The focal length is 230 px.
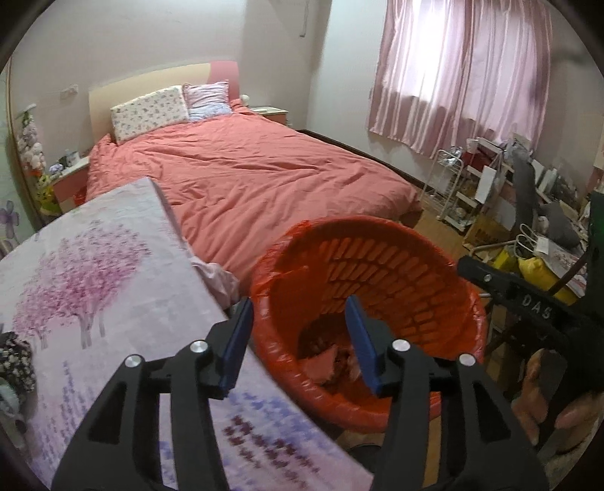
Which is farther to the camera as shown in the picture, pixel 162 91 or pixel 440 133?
pixel 440 133

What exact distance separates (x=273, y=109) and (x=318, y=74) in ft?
2.892

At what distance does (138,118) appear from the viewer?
128.0cm

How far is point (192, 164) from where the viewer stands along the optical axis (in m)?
0.997

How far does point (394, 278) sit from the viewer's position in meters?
0.352

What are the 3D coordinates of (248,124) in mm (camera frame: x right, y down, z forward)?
(-399, -911, 1520)

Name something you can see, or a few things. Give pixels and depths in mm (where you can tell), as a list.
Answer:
- orange basket (396, 264): 339 mm
- flower-print bedspread (94, 283)
- salmon quilt (245, 181): 882 mm

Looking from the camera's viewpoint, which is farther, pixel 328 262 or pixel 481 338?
pixel 328 262

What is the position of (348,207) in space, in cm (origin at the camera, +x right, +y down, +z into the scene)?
(16.4, -14.2, 79.5)

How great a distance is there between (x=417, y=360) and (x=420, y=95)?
243.8 centimetres

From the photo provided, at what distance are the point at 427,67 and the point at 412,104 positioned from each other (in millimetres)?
457

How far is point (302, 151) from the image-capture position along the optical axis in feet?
3.869

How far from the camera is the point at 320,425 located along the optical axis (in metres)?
0.142

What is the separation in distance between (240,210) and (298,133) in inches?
39.58

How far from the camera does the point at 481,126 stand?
135.8cm

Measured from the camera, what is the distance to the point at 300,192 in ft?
2.719

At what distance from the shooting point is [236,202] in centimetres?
76.3

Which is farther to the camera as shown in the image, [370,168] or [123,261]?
[370,168]
